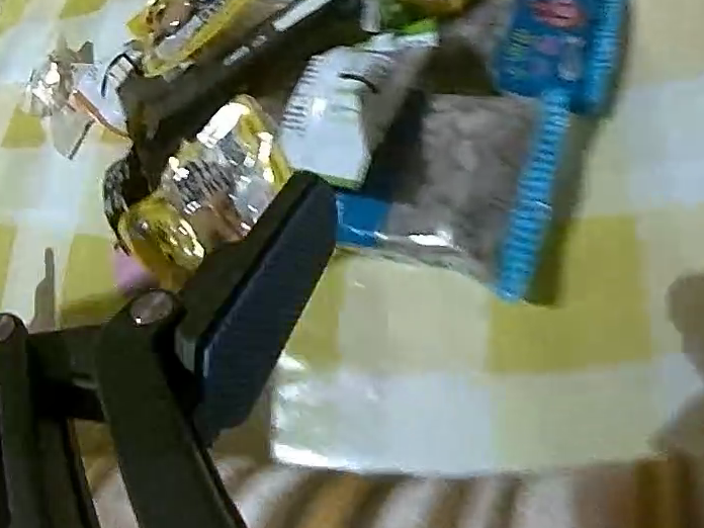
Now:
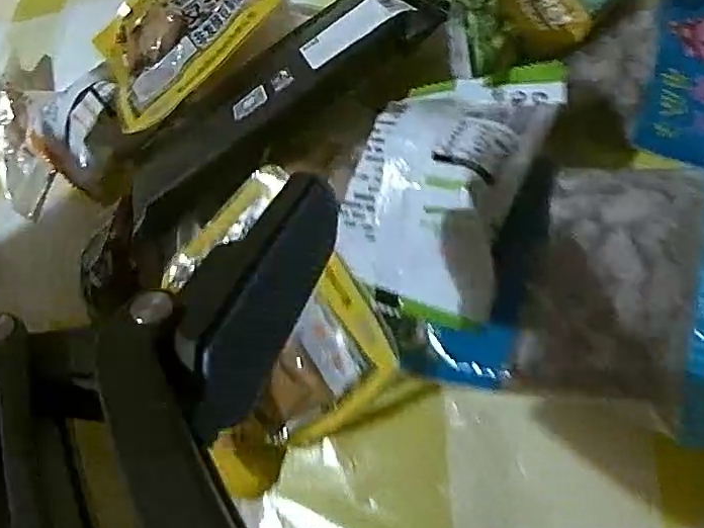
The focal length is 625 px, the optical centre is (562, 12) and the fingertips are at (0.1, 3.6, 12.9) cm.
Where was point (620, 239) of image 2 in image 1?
[467, 143]
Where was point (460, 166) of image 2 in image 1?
[355, 80]
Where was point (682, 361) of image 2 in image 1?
[504, 234]
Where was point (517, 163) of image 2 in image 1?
[397, 84]
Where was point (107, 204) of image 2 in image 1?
[129, 137]
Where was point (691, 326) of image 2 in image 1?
[513, 209]
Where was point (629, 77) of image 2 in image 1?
[491, 35]
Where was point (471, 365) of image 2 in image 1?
[357, 229]
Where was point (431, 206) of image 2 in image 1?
[335, 106]
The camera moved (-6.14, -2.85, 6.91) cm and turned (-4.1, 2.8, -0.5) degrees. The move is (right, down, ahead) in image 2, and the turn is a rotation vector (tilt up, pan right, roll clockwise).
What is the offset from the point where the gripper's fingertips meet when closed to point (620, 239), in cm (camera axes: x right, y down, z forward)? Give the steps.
Match in image 1: (467, 143)
Lens distortion: small
With the camera's turn undone = (467, 143) rotated by (4.1, -2.8, 0.5) degrees = (436, 97)
Disparity in x = 436 − 620 = -184 px
Pixels from centre = 436 − 562 = -126 px
Depth = (focal length × move right − pixels from centre × move ahead) ÷ disparity = (625 × (-6.14) − (-126) × 6.91) ÷ (-184) = (-3837.5 − (-870.66)) ÷ (-184) = -2966.84 ÷ (-184) = 16.1 cm
Right of the camera ≈ 1.6 cm
Down from the camera ≈ 6.1 cm
Offset = (right, down, depth) − fingertips = (1.6, 6.1, 16.1) − (0.1, 3.6, 12.9) = (1.5, 2.5, 3.2) cm
Between the fingers? no
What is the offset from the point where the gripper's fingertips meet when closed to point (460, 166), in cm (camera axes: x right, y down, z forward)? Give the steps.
Match in image 1: (355, 80)
Lens distortion: small
With the camera's turn undone = (355, 80) rotated by (4.1, -2.8, 0.5) degrees = (321, 34)
Disparity in x = 321 − 460 = -139 px
Pixels from centre = 321 − 562 = -241 px
Depth = (focal length × move right − pixels from centre × move ahead) ÷ disparity = (625 × (-6.14) − (-241) × 6.91) ÷ (-139) = (-3837.5 − (-1665.31)) ÷ (-139) = -2172.19 ÷ (-139) = 15.6 cm
Right of the camera ≈ -2.6 cm
Down from the camera ≈ 4.0 cm
Offset = (right, down, depth) − fingertips = (-2.6, 4.0, 15.6) − (0.1, 3.6, 12.9) = (-2.7, 0.4, 2.7) cm
Between the fingers? no
